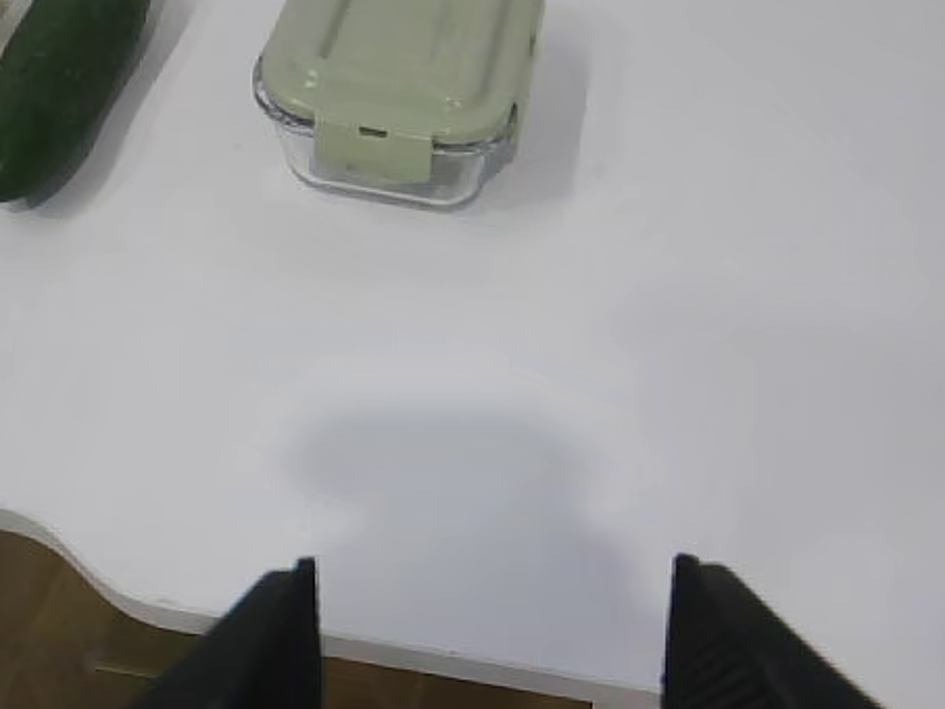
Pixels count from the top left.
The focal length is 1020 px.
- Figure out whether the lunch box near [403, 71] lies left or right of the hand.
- Left.
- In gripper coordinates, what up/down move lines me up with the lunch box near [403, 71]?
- Up: 3.0 centimeters.
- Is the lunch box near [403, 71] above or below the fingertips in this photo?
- Above.
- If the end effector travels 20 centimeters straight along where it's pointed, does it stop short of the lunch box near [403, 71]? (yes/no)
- Yes.
